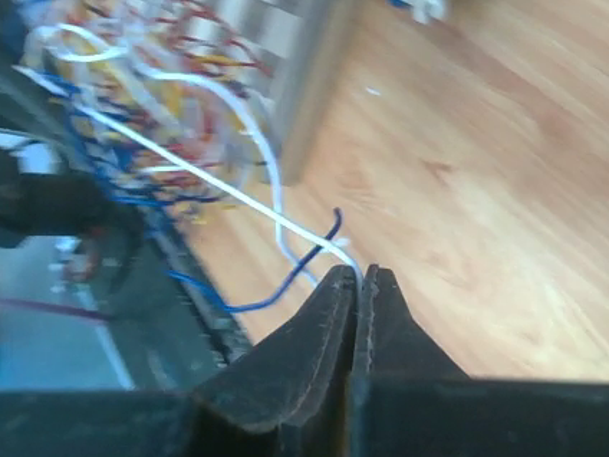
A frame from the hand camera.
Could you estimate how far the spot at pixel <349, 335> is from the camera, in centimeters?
Approx. 10.0 centimeters.

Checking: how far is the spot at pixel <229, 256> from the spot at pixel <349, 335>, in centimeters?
Approx. 41.2 centimeters.

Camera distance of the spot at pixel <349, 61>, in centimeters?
Approx. 41.1 centimeters.

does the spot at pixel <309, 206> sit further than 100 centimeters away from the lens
Nope.

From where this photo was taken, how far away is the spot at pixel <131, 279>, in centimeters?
Approx. 61.1 centimeters.

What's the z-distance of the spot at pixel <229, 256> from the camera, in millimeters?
Approx. 506 millimeters.

